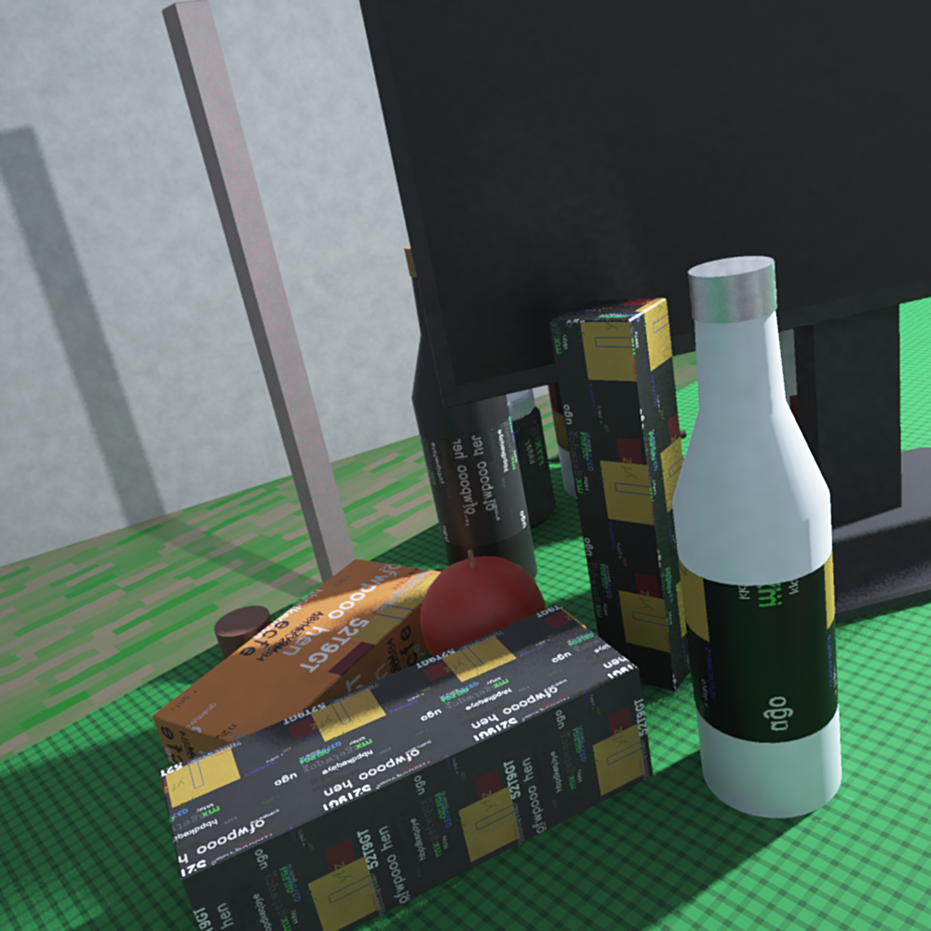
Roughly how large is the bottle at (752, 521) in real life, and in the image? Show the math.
Physical size ≈ 23.4 cm
Edge pixels: (724, 259), (785, 816)
Size in pixels = √((785 − 724)² + (816 − 259)²) = 560 px
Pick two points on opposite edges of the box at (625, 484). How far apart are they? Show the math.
Physical size ≈ 20.4 cm
Edge pixels: (606, 300), (647, 683)
Size in pixels = √((647 − 606)² + (683 − 300)²) = 385 px
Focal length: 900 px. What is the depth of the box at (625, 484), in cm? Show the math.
Depth = focal length × physical size ÷ size in pixels = 900 × 20.4 ÷ 385 = 47.7 cm
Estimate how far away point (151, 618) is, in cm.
249.1
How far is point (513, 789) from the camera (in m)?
0.387
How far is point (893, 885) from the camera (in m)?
0.344
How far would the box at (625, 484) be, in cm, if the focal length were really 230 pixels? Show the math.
Depth = focal length × physical size ÷ size in pixels = 230 × 20.4 ÷ 385 = 12.2 cm
